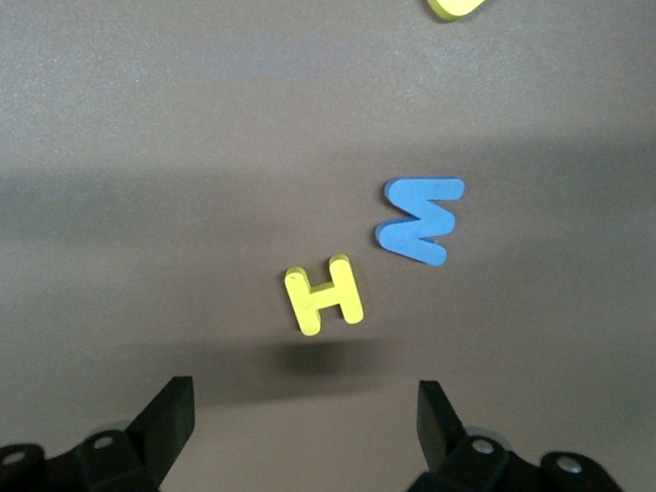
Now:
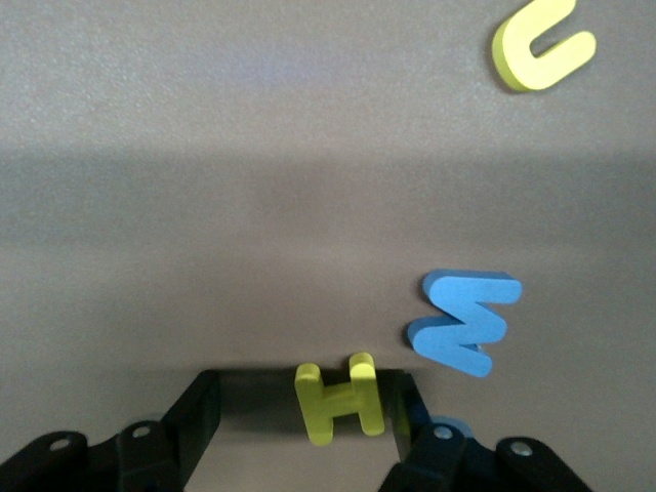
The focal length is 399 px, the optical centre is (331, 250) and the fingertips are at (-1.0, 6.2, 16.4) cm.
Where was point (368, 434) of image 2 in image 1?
[350, 322]
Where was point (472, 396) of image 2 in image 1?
[433, 286]
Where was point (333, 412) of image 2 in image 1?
[318, 305]
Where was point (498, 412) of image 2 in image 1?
[457, 299]
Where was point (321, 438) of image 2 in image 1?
[311, 327]
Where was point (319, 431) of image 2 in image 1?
[308, 321]
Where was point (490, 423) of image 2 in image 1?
[451, 309]
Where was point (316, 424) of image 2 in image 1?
[305, 316]
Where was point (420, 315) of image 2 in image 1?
[385, 218]
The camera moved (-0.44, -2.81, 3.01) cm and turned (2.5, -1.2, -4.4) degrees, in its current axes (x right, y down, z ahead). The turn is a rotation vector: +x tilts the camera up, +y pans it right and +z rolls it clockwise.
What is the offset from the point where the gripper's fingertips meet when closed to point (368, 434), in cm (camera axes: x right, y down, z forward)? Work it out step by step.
Same point in image 1: (350, 322)
Lens distortion: small
Without the rotation = (350, 322) rotated by (-2.5, 1.2, 4.4) degrees = (352, 342)
Shift in y = 342 − 434 = -92 px
Pixels from centre = 342 − 250 = 92 px
Depth = (focal length × move down − pixels from centre × move ahead) / shift = (399 × (-2.81) − 92 × 3.01) / (-92) = (-1121.19 − 276.92) / (-92) = -1398.11 / (-92) = 15.2 cm
Right of the camera = (x − centre x) × depth / focal length = (368 − 331) × 15.2 / 399 = 1.4 cm
Down from the camera = (y − centre y) × depth / focal length = (434 − 250) × 15.2 / 399 = 7.0 cm
Offset = (right, down, depth) − fingertips = (1.4, 7.0, 15.2) − (-1.0, 6.2, 16.4) = (2.4, 0.8, -1.2) cm
Between the fingers? maybe
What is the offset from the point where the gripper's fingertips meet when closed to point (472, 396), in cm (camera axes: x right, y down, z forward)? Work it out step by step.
Same point in image 1: (433, 286)
Lens distortion: small
Without the rotation = (433, 286) rotated by (-2.5, 1.2, 4.4) degrees = (439, 312)
Shift in y = 312 − 396 = -84 px
Pixels from centre = 312 − 250 = 62 px
Depth = (focal length × move down − pixels from centre × move ahead) / shift = (399 × (-2.81) − 62 × 3.01) / (-84) = (-1121.19 − 186.62) / (-84) = -1307.81 / (-84) = 15.6 cm
Right of the camera = (x − centre x) × depth / focal length = (472 − 331) × 15.6 / 399 = 5.5 cm
Down from the camera = (y − centre y) × depth / focal length = (396 − 250) × 15.6 / 399 = 5.7 cm
Offset = (right, down, depth) − fingertips = (5.5, 5.7, 15.6) − (-1.0, 6.2, 16.4) = (6.5, -0.5, -0.8) cm
Between the fingers? no
